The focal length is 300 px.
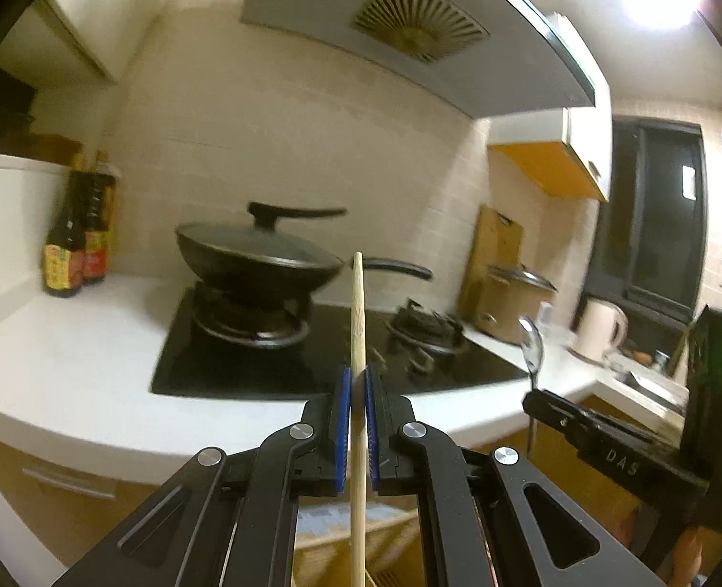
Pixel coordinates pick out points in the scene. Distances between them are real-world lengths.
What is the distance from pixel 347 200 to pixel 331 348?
0.482 metres

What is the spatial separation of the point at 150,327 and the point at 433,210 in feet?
2.913

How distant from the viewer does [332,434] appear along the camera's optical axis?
79mm

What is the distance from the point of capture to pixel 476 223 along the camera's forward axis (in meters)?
1.063

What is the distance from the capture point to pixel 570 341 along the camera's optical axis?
1172mm

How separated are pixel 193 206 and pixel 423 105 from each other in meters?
0.781

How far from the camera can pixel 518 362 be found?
0.701 meters

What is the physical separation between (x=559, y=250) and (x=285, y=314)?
4.262 feet

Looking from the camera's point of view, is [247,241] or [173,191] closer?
[247,241]

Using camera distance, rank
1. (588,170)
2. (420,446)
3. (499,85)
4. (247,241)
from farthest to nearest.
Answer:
(588,170) → (499,85) → (247,241) → (420,446)

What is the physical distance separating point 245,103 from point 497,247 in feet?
3.421

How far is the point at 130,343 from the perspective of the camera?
322 mm

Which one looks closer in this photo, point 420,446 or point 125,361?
point 420,446

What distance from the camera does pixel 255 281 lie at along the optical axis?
409 mm

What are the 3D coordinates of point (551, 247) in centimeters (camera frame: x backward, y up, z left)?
(-122.1, 23.5, -94.0)

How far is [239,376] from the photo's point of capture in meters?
0.342

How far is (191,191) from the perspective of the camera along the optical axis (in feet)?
2.065

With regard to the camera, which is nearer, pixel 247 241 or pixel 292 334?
pixel 247 241

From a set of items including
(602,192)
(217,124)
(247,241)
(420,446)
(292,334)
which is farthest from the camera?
(602,192)

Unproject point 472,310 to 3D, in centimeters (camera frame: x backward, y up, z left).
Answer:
(-107.4, -6.3, -42.7)

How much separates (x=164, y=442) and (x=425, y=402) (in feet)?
1.123

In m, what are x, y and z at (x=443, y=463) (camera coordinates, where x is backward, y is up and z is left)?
(-0.063, -0.043, -0.021)

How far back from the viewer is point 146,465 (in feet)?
0.590
